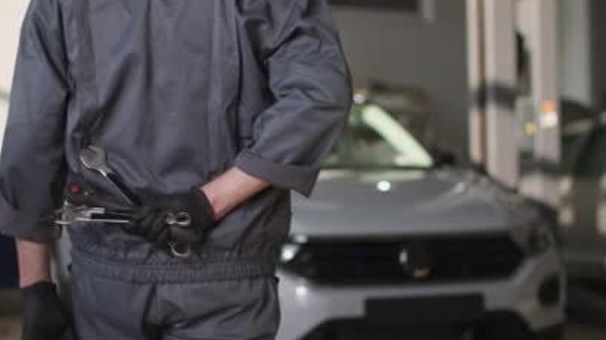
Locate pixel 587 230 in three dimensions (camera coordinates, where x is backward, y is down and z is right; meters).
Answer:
(-9.04, 0.44, 2.09)

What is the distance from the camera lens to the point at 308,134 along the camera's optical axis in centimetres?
201

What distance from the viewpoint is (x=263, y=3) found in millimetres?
2059

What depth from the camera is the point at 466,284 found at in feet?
15.7

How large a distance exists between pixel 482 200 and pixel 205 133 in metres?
3.39

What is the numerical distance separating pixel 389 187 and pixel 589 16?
39.7ft

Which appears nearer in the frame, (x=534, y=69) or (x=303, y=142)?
(x=303, y=142)

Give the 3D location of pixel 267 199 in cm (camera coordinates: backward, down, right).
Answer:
(-208, 5, -6)

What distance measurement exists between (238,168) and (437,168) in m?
3.99

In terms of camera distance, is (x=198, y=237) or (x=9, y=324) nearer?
(x=198, y=237)

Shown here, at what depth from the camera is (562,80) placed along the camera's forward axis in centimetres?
1712

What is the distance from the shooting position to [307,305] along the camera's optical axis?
459 centimetres

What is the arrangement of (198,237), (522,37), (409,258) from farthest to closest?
(522,37)
(409,258)
(198,237)

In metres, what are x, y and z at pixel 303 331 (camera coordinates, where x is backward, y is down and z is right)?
(-4.58, 0.61, 0.00)

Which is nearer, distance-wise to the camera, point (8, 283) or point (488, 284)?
point (488, 284)

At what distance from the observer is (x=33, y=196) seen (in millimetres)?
2106

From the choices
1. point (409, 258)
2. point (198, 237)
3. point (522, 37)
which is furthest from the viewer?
point (522, 37)

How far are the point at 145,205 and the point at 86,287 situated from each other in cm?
20

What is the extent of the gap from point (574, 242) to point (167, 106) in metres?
7.49

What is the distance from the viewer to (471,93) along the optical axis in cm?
898

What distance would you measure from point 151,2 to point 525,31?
745 centimetres

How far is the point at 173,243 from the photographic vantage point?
6.55 feet

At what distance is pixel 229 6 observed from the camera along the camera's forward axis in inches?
80.7
